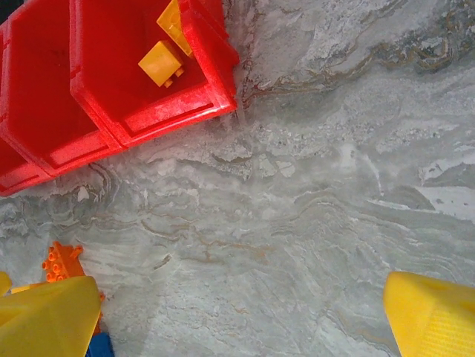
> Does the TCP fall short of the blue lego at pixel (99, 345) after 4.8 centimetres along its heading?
yes
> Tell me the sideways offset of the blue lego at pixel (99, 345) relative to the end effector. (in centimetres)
left 13.8 centimetres
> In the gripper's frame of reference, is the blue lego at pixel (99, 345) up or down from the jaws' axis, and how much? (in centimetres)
down 19.8 centimetres
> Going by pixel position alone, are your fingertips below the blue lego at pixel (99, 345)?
no
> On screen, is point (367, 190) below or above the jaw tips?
above
